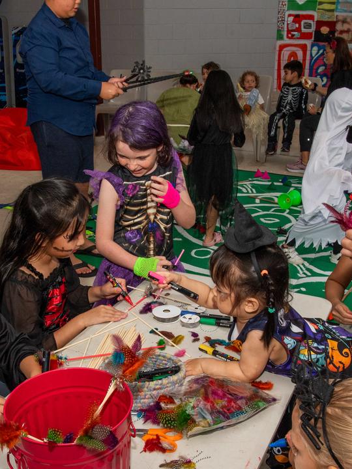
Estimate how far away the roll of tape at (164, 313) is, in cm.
203.9
